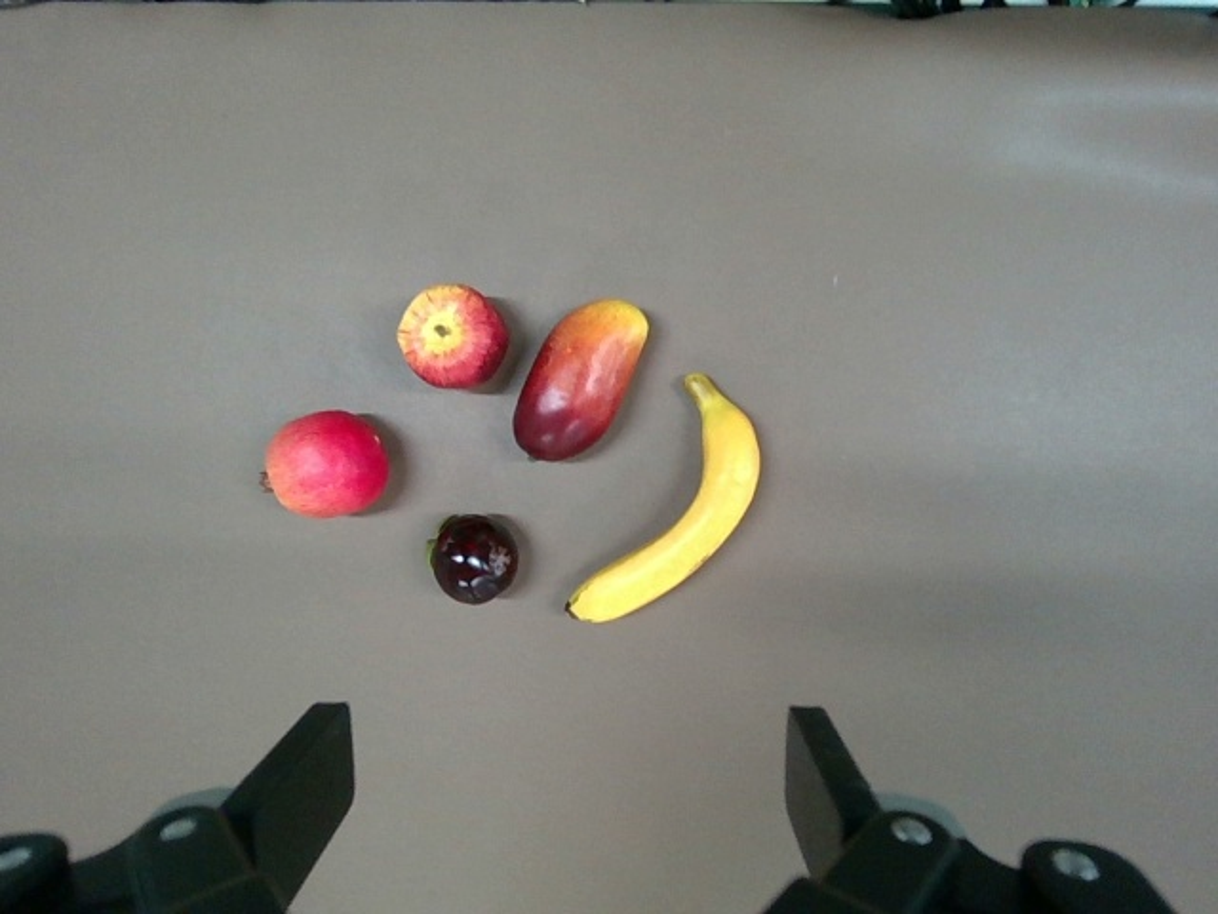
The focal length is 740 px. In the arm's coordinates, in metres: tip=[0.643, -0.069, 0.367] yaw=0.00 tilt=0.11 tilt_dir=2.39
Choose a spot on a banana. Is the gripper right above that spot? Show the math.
Banana: at (653, 570)
Where the gripper would land: (640, 546)
Offset right in the picture ≈ 0.009 m
Offset up in the picture ≈ -0.015 m
Picture right, in the arm's axes = (cos(yaw), sin(yaw)) = (cos(0.00), sin(0.00)) = (1.000, 0.000)
Picture up, in the arm's axes = (-sin(yaw), cos(yaw)) = (0.000, 1.000)
Move = offset right × picture right + offset up × picture up = 0.009 × (1.000, 0.000) + (-0.015) × (0.000, 1.000) = (0.009, -0.015) m
Goal = tip + move = (0.643, -0.069) + (0.009, -0.015) = (0.652, -0.084) m
Distance to move = √(0.009² + (-0.015)²) = 0.017 m
Lined up (within 0.02 m)? 0.017 < 0.02, so yes
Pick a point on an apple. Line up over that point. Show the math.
Apple: at (450, 332)
Where the gripper would land: (640, 546)
Offset right in the picture ≈ -0.119 m
Offset up in the picture ≈ 0.144 m
Picture right, in the arm's axes = (cos(yaw), sin(yaw)) = (cos(0.00), sin(0.00)) = (1.000, 0.000)
Picture up, in the arm's axes = (-sin(yaw), cos(yaw)) = (0.000, 1.000)
Move = offset right × picture right + offset up × picture up = -0.119 × (1.000, 0.000) + 0.144 × (0.000, 1.000) = (-0.119, 0.144) m
Goal = tip + move = (0.643, -0.069) + (-0.119, 0.144) = (0.524, 0.075) m
Distance to move = √((-0.119)² + 0.144²) = 0.187 m
Already lined up (within 0.02 m)? 0.187 ≥ 0.02, so no
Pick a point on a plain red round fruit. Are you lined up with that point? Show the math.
Plain red round fruit: at (328, 461)
Where the gripper would land: (640, 546)
Offset right in the picture ≈ -0.204 m
Offset up in the picture ≈ 0.063 m
Picture right, in the arm's axes = (cos(yaw), sin(yaw)) = (cos(0.00), sin(0.00)) = (1.000, 0.000)
Picture up, in the arm's axes = (-sin(yaw), cos(yaw)) = (0.000, 1.000)
Move = offset right × picture right + offset up × picture up = -0.204 × (1.000, 0.000) + 0.063 × (0.000, 1.000) = (-0.204, 0.063) m
Goal = tip + move = (0.643, -0.069) + (-0.204, 0.063) = (0.439, -0.006) m
Distance to move = √((-0.204)² + 0.063²) = 0.214 m
Lined up (within 0.02 m)? 0.214 ≥ 0.02, so no
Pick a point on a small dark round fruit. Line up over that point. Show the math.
Small dark round fruit: at (471, 553)
Where the gripper would land: (640, 546)
Offset right in the picture ≈ -0.113 m
Offset up in the picture ≈ 0.000 m
Picture right, in the arm's axes = (cos(yaw), sin(yaw)) = (cos(0.00), sin(0.00)) = (1.000, 0.000)
Picture up, in the arm's axes = (-sin(yaw), cos(yaw)) = (0.000, 1.000)
Move = offset right × picture right + offset up × picture up = -0.113 × (1.000, 0.000) + 0.000 × (0.000, 1.000) = (-0.113, 0.000) m
Goal = tip + move = (0.643, -0.069) + (-0.113, 0.000) = (0.530, -0.069) m
Distance to move = √((-0.113)² + 0.000²) = 0.113 m
Already lined up (within 0.02 m)? 0.113 ≥ 0.02, so no
